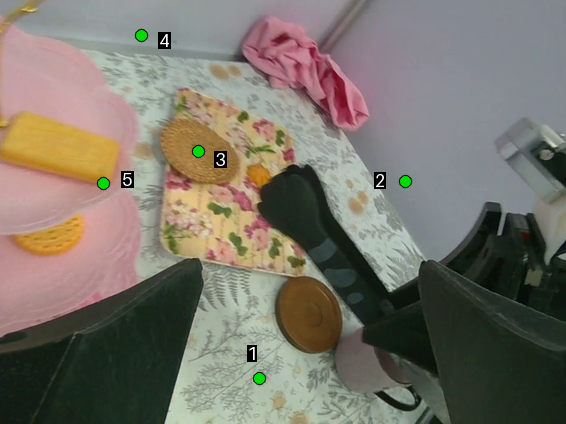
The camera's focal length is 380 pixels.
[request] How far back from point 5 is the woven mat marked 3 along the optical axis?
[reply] 317 mm, approximately.
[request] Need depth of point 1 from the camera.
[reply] Depth: 456 mm.
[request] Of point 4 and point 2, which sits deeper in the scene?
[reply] Point 2 lies farther out.
